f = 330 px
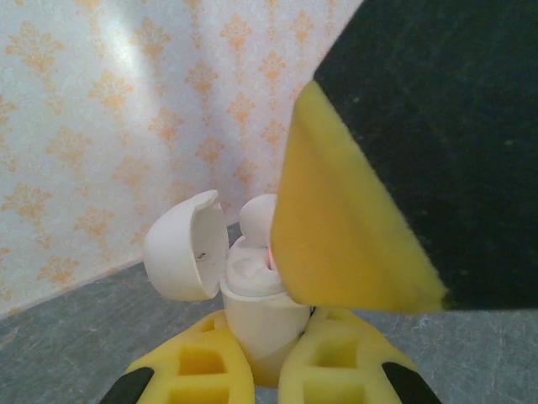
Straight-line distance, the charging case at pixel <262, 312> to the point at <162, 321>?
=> distance from the charging case at pixel <262, 312> to the point at <162, 321> is roughly 44.9 centimeters
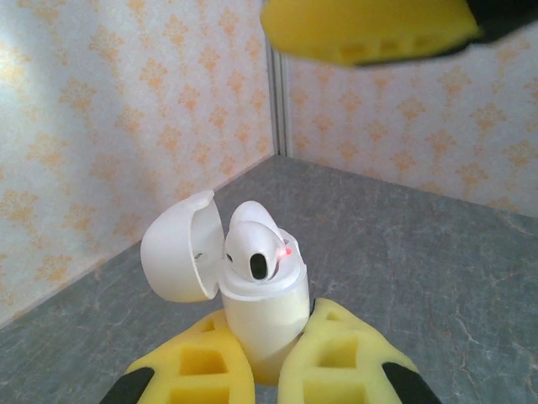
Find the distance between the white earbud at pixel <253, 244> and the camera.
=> The depth of the white earbud at pixel <253, 244> is 7.1 centimeters.
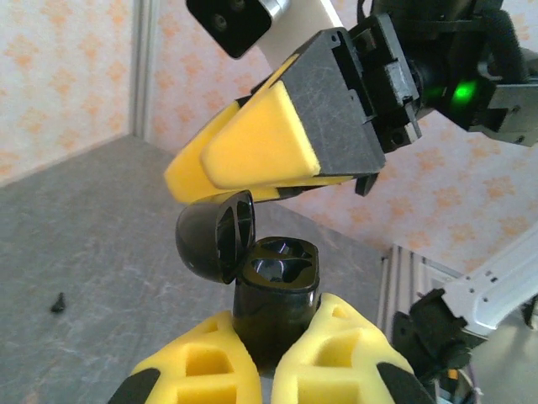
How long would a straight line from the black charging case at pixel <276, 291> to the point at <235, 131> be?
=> The vector from the black charging case at pixel <276, 291> to the point at <235, 131> has a length of 5.9 centimeters.
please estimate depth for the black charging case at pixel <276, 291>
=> The camera's distance to the black charging case at pixel <276, 291> comes out to 7.5 centimeters.
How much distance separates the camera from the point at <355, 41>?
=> The scene depth at the point at <355, 41> is 14.6 centimeters.
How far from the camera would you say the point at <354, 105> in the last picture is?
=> The camera is separated from the point at <354, 105> in the last picture by 12.8 centimeters.
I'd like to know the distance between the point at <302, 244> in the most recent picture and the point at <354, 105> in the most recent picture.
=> The real-world distance between the point at <302, 244> in the most recent picture and the point at <354, 105> in the most recent picture is approximately 6.4 centimeters.
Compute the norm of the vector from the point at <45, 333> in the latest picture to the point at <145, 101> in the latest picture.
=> The straight-line distance between the point at <45, 333> in the latest picture and the point at <145, 101> in the latest picture is 60.1 centimeters.
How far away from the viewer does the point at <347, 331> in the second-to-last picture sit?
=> Seen from the camera, the point at <347, 331> in the second-to-last picture lies at a depth of 7.1 centimeters.
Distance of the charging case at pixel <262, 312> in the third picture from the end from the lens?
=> The charging case at pixel <262, 312> in the third picture from the end sits 6.8 centimeters from the camera.
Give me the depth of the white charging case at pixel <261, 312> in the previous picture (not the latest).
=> Along the camera's viewing axis, the white charging case at pixel <261, 312> in the previous picture (not the latest) is 6.8 centimeters out.
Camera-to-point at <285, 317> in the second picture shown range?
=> Seen from the camera, the point at <285, 317> in the second picture shown lies at a depth of 7.0 centimeters.
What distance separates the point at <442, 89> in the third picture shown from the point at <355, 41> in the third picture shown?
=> A straight line from the point at <442, 89> in the third picture shown to the point at <355, 41> in the third picture shown would be 10.5 centimeters long.
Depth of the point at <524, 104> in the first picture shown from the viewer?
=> Relative to the camera, the point at <524, 104> in the first picture shown sits at a depth of 3.2 centimeters.
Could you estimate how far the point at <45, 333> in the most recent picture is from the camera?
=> The point at <45, 333> in the most recent picture has a depth from the camera of 41.8 centimeters.
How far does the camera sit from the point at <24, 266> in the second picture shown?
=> By my estimate, the point at <24, 266> in the second picture shown is 51.3 centimeters from the camera.
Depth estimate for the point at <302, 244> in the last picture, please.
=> Looking through the camera, the point at <302, 244> in the last picture is about 9.5 centimeters away.
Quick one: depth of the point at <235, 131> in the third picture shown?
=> The camera sees the point at <235, 131> in the third picture shown at a depth of 11.2 centimeters.
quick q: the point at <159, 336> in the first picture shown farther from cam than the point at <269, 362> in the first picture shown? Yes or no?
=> yes
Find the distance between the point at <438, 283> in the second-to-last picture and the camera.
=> Seen from the camera, the point at <438, 283> in the second-to-last picture lies at a depth of 50.0 centimeters.
